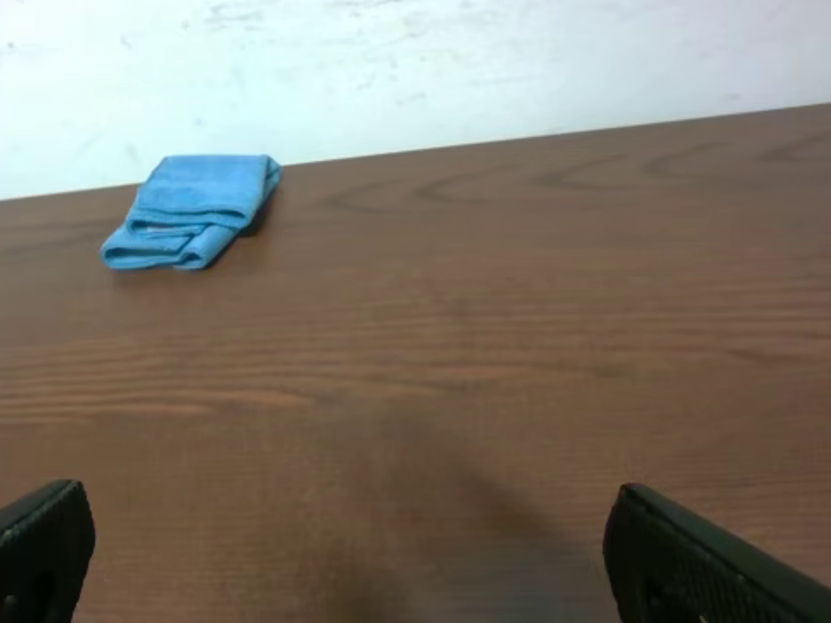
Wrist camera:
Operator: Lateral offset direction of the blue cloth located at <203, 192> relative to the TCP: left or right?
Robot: Left
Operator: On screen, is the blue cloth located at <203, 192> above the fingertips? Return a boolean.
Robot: True
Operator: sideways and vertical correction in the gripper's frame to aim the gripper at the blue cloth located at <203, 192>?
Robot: 12.3 cm left, 5.0 cm down
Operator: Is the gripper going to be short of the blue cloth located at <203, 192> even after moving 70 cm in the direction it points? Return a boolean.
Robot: False
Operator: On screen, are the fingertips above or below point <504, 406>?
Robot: Below
